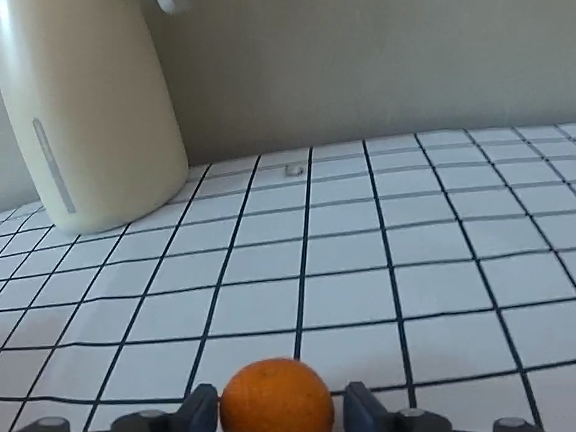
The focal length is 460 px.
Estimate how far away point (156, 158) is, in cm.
33.6
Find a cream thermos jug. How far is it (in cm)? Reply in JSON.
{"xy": [85, 95], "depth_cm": 28.3}
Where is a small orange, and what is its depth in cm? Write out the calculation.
Pixel: (276, 405)
Edge pixels: (223, 430), (330, 396)
Apparent size = sqrt((330 - 223)^2 + (430 - 396)^2) = 112 px
Real size: about 3.4 cm
Depth = focal length * real size / apparent size = 460 * 3.4 / 112 = 14.0 cm
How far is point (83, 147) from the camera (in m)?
0.299
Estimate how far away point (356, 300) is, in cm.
22.3
